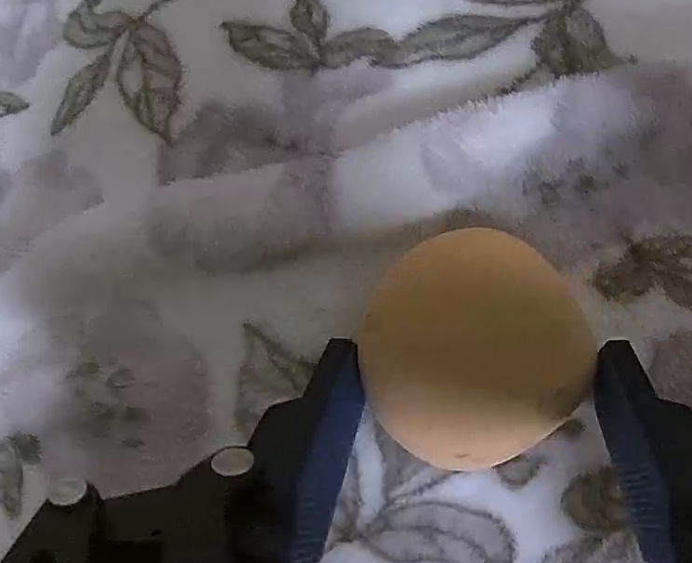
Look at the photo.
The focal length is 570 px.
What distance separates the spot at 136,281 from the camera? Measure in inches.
roughly 5.4 in
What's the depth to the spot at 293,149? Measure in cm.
roughly 14.1 cm
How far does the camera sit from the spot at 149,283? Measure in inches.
roughly 5.4 in
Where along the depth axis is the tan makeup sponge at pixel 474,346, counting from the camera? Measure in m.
roughly 0.113 m
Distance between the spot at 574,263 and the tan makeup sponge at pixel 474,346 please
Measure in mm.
roughly 35 mm
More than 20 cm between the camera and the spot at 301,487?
no
